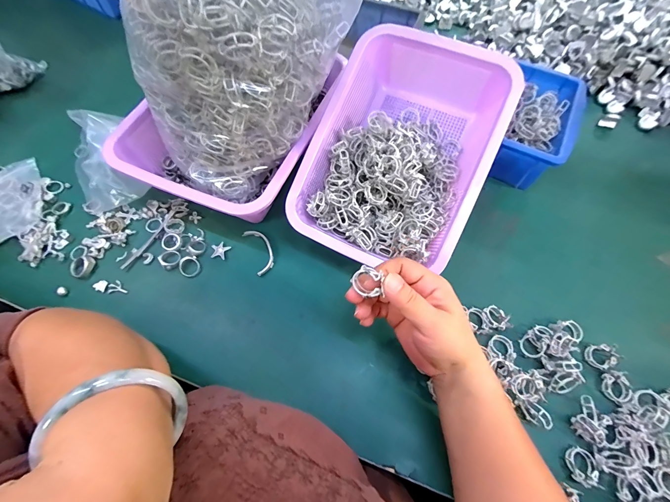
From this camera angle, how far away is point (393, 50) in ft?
1.250

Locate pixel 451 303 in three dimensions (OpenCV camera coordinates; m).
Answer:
(0.097, 0.044, 0.256)

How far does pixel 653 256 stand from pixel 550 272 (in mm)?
135

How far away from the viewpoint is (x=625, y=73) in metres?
0.508

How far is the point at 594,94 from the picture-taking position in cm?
52.7

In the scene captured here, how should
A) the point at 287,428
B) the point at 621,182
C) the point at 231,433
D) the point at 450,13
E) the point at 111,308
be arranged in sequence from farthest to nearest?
the point at 450,13 → the point at 621,182 → the point at 111,308 → the point at 287,428 → the point at 231,433

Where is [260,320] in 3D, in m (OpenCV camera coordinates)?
(-0.088, 0.082, 0.364)

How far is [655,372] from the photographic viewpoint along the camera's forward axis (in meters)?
0.346

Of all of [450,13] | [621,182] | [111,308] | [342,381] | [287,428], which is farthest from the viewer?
[450,13]

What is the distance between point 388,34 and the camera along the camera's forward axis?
0.362 m

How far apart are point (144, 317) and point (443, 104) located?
0.463m

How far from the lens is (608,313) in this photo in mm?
381

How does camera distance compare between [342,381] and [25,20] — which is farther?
[25,20]

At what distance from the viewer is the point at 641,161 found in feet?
1.540

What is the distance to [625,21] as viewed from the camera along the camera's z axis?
1.663 ft

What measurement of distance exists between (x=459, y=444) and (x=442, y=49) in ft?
1.352

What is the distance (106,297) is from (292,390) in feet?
0.823

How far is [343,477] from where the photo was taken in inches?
9.51

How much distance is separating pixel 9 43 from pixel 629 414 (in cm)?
118.8

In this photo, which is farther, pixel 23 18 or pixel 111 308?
pixel 23 18

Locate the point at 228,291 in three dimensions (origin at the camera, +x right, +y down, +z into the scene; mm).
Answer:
(-130, 49, 376)

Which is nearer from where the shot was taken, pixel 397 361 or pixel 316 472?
pixel 316 472

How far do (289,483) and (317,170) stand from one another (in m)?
0.304
